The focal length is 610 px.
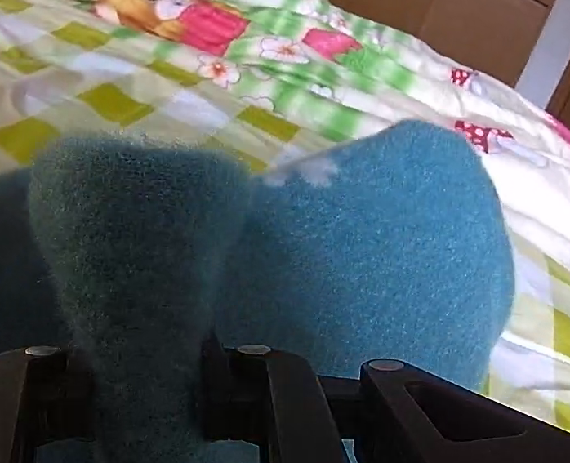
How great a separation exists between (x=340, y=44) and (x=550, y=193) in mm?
378

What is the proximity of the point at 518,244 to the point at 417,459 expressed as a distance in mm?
518

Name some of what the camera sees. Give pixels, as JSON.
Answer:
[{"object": "sweater", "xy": [137, 266]}]

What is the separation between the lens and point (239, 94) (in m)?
0.609

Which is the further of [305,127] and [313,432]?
[305,127]

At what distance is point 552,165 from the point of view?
0.684m

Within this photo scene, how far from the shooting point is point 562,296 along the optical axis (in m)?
0.502

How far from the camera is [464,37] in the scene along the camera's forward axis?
215.6 centimetres

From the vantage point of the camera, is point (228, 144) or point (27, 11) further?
point (27, 11)

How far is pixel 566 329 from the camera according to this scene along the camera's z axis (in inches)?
18.30

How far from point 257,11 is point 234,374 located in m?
0.821

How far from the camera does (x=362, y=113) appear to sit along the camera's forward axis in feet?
2.124

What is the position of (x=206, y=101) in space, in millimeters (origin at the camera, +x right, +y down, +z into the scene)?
(-72, -120, 553)

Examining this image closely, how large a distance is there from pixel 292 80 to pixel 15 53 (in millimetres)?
305

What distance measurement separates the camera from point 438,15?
2.139 m

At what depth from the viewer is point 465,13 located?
6.923ft

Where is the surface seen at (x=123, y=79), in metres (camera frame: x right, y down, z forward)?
(-0.147, -0.140, 0.537)
